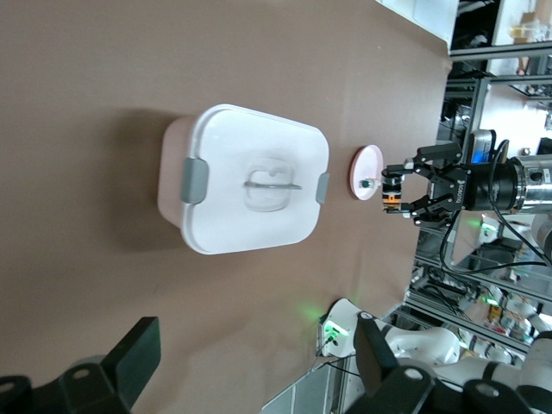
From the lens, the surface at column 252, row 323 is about 89 cm away.
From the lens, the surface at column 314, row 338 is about 113 cm away.
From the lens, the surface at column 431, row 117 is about 144 cm away.
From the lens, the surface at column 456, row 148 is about 49 cm away.
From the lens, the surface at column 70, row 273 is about 54 cm away.
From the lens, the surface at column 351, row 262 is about 120 cm away.
